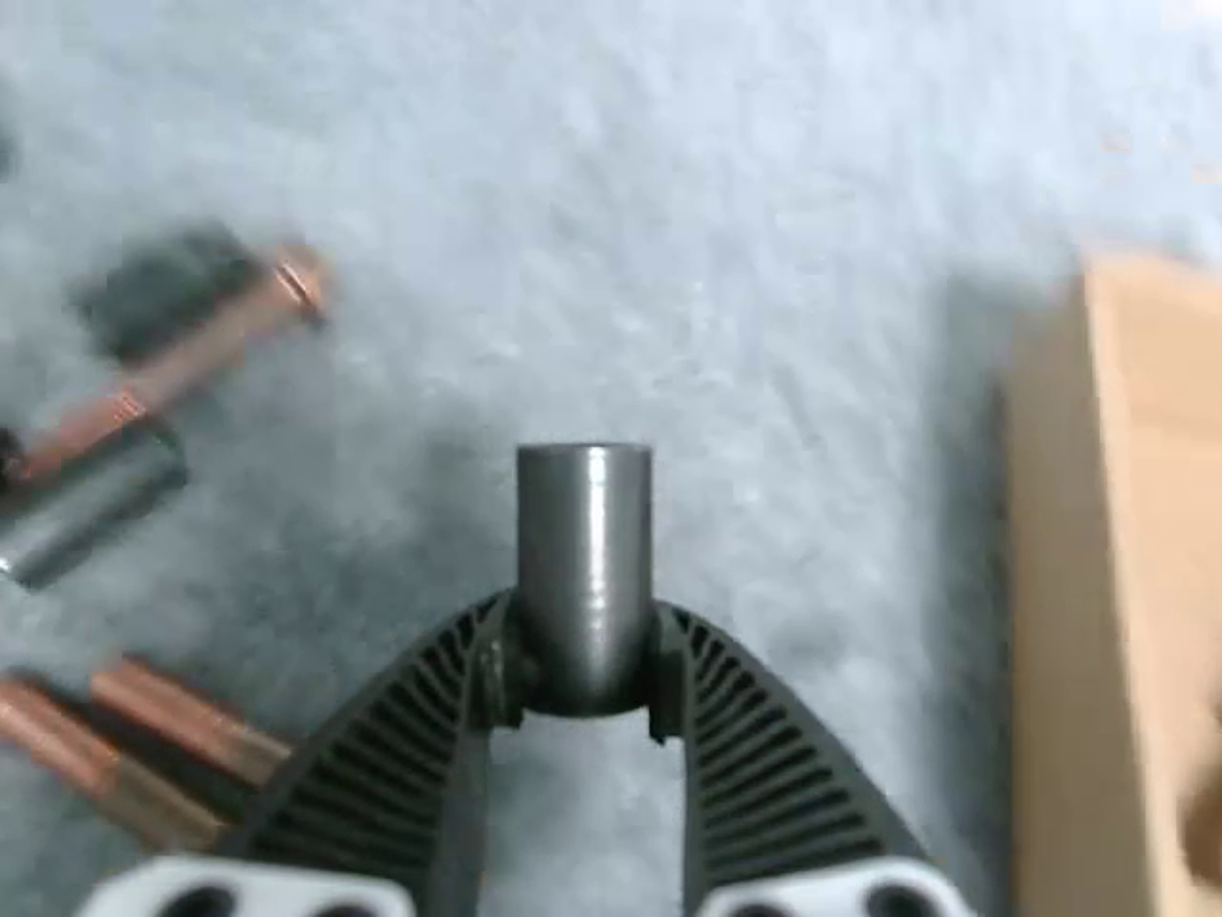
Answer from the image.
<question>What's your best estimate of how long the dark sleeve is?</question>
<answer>close to 1.4 in</answer>
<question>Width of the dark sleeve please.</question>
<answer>Somewhere near 0.7 in.</answer>
